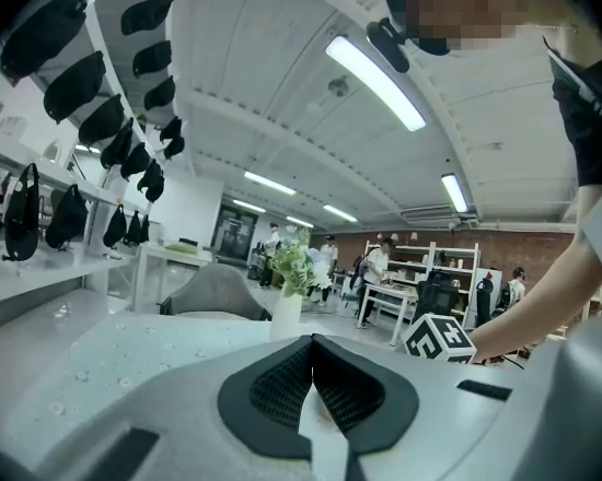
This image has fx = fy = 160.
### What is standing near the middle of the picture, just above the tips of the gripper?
It is a white vase holding green leaves and pale flowers.

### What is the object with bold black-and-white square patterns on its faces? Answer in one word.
Cube

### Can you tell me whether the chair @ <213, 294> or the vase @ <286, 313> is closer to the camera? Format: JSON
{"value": "vase"}

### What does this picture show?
It shows a wide-angle view from a gripper over a table in a bright workshop-like room, with black items hanging on the left, people in the background and someone's arm on the right.

